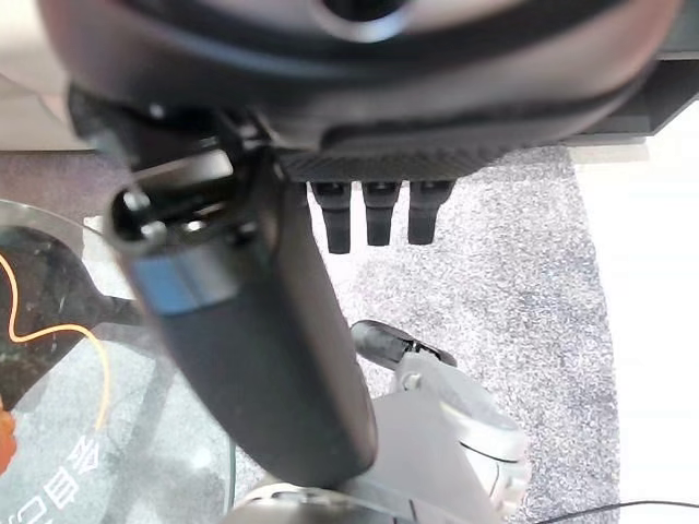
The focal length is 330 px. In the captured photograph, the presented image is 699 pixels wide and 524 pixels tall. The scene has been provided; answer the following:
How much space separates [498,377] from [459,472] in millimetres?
433

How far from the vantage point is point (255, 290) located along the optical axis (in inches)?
2.47

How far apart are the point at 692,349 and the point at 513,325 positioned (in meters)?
0.266

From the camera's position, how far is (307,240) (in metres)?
0.074

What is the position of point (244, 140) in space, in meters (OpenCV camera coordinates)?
(-0.019, -0.025, 0.062)

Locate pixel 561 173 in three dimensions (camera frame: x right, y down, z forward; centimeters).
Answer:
(38.9, -18.2, 59.5)

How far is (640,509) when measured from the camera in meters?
0.461

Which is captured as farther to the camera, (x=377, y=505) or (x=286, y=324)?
(x=377, y=505)

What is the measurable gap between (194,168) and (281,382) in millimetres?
47

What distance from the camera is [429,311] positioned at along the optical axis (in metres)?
0.574

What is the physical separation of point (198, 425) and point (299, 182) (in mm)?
252

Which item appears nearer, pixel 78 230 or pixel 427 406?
pixel 427 406

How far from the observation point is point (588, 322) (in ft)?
1.751

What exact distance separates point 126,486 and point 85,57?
0.315 metres

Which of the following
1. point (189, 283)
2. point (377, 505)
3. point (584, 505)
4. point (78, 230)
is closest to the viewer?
point (189, 283)

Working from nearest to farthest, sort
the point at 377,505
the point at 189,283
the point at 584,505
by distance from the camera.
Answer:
1. the point at 189,283
2. the point at 377,505
3. the point at 584,505

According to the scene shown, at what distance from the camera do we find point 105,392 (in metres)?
0.278

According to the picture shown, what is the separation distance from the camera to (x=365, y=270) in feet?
1.984

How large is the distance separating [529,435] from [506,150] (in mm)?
578

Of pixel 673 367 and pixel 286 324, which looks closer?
pixel 286 324

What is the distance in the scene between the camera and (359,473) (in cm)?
10.8

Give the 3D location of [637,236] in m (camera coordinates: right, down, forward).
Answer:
(0.494, -0.064, 0.558)

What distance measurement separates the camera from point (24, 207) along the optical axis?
34.5 cm
